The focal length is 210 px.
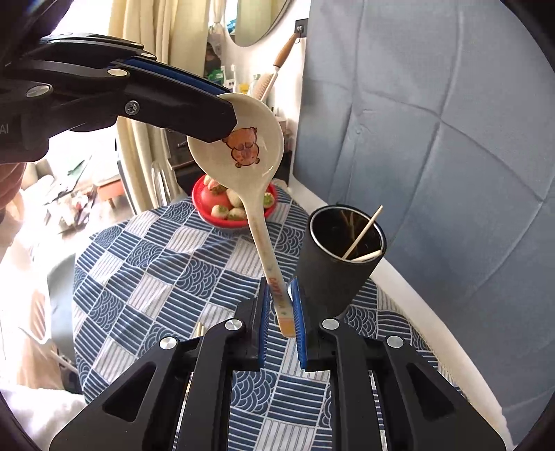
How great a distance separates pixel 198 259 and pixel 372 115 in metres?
0.43

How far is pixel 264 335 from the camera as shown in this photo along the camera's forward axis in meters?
0.08

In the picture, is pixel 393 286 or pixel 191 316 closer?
pixel 191 316

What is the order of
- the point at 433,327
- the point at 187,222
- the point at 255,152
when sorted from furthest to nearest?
1. the point at 187,222
2. the point at 433,327
3. the point at 255,152

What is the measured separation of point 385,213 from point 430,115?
21.4cm

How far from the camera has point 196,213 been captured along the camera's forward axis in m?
0.49

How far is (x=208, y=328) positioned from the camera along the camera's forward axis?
0.30 metres

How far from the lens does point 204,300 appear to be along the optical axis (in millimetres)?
335

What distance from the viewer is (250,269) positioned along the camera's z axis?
1.283ft

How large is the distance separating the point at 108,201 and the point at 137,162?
1.16 m

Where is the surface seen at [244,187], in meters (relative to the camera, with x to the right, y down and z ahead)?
(-0.015, -0.020, 0.100)

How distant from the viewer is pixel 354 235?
0.970 feet

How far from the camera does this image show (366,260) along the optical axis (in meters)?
0.22

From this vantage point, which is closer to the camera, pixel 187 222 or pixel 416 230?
pixel 416 230

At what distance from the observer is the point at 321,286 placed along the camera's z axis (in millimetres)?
260

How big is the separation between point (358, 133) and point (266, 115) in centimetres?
37.0

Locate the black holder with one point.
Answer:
[338,257]

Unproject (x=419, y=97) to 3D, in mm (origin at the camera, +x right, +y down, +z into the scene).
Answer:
(226, -211, 231)
